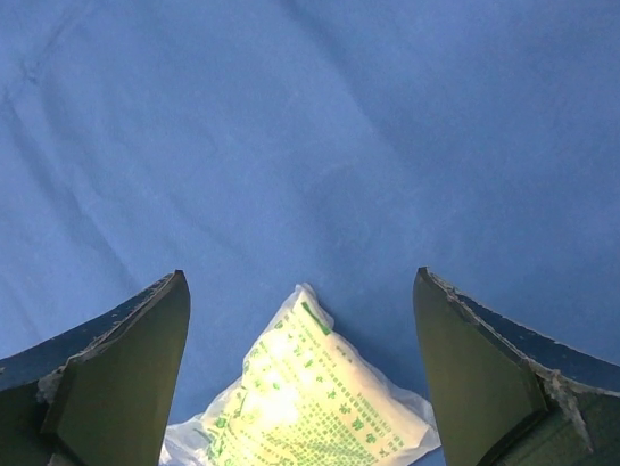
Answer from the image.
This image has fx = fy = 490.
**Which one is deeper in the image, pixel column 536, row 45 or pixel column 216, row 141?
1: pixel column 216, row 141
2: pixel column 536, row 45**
1

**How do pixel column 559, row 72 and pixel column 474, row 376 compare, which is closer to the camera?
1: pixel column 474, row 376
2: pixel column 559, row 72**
1

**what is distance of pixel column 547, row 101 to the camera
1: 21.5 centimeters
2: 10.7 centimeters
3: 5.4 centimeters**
1

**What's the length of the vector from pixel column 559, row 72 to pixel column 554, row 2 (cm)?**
3.0 centimeters

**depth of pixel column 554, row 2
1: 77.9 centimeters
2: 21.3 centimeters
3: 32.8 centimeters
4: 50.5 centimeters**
2

